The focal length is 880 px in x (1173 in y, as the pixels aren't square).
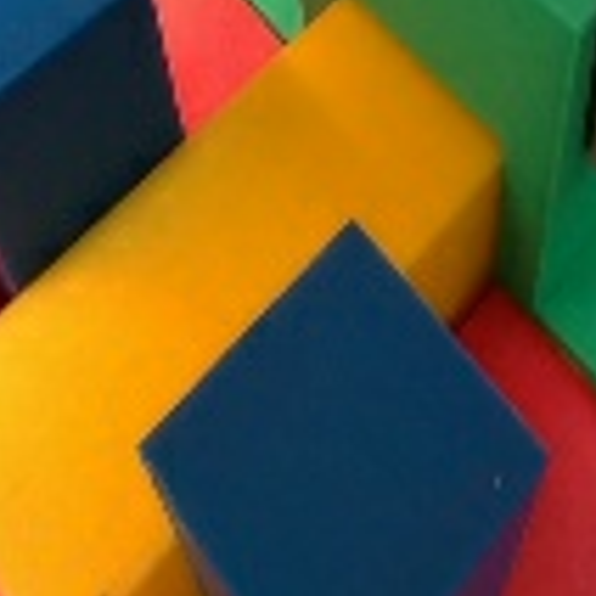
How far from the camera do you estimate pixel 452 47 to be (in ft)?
0.424

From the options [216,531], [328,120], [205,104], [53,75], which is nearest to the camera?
[216,531]

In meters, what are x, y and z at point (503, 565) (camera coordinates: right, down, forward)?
(0.024, 0.023, 0.102)

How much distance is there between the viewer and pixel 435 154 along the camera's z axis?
0.443 ft

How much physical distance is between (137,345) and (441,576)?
0.187 ft

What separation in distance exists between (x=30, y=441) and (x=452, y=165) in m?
0.066

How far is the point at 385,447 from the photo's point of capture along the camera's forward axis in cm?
9.0

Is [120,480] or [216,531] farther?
[120,480]

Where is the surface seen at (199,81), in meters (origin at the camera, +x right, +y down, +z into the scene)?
(-0.020, -0.033, 0.179)

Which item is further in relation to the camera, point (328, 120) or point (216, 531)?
point (328, 120)

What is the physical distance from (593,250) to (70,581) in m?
0.094

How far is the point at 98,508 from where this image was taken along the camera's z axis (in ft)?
0.393

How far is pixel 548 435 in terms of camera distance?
0.481 ft

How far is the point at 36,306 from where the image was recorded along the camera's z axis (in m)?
0.131

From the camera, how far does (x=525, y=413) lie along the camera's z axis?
14.9 cm

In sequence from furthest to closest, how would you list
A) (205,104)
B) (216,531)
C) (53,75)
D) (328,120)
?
(205,104), (328,120), (53,75), (216,531)

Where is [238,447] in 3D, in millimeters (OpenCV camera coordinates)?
(-6, 11, 91)

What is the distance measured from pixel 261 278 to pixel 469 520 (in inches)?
2.03

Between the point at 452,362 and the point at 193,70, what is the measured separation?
104 millimetres

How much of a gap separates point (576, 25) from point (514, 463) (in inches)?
1.70

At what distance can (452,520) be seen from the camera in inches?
3.42

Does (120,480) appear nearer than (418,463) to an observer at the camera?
No

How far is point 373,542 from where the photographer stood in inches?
3.43
